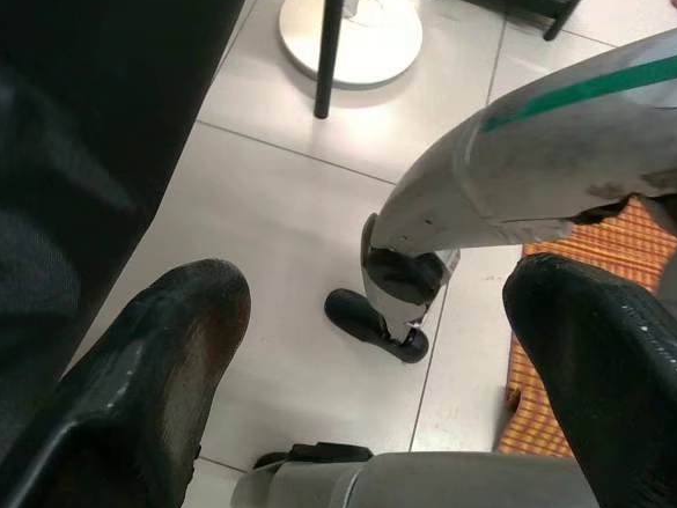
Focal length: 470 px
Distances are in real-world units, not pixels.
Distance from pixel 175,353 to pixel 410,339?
about 69.0 cm

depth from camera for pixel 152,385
about 6.2 cm

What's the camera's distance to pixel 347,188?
about 87.3 cm

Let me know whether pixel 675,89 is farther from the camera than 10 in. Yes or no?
no

